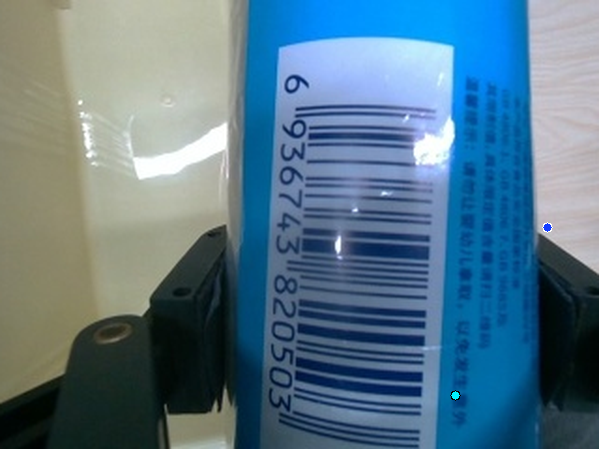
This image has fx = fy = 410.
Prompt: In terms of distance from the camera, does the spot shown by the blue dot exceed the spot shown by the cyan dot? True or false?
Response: True.

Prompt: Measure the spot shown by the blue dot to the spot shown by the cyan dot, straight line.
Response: Approximately 39.4 centimeters.

